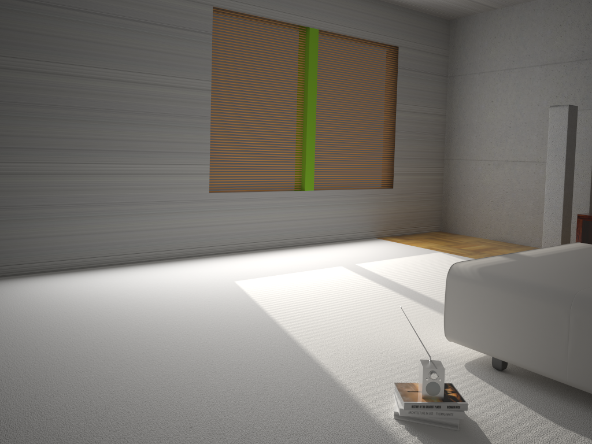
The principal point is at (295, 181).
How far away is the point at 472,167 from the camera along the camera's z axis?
726 centimetres

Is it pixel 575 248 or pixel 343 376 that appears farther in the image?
pixel 575 248

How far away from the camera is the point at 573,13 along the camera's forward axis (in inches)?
241

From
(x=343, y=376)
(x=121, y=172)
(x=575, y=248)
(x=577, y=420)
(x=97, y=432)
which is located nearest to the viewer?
(x=97, y=432)

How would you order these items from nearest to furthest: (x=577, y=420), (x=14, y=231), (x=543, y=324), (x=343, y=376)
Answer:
(x=577, y=420) < (x=543, y=324) < (x=343, y=376) < (x=14, y=231)

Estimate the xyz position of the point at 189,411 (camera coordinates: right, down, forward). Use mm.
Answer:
(-449, 976, 2162)

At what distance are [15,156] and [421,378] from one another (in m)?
3.73

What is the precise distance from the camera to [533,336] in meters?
2.42

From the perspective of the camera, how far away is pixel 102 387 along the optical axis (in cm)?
236

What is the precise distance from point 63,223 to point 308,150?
2.82m

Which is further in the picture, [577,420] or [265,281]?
[265,281]

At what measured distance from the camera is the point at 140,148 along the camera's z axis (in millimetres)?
4914

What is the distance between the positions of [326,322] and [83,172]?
266 cm

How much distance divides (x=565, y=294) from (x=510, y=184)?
478 centimetres

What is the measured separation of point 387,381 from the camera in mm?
2511

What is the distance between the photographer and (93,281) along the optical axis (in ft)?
13.9

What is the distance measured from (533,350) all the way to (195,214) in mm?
3626

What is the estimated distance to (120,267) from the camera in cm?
477

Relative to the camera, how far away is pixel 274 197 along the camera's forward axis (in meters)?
5.87

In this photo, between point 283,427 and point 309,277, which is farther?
point 309,277

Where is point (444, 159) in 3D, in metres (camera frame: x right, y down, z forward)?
(2.23, -0.32, 7.64)

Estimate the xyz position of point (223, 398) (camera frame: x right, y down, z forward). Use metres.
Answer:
(-0.32, 0.97, 2.29)

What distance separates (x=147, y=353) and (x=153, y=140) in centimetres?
265
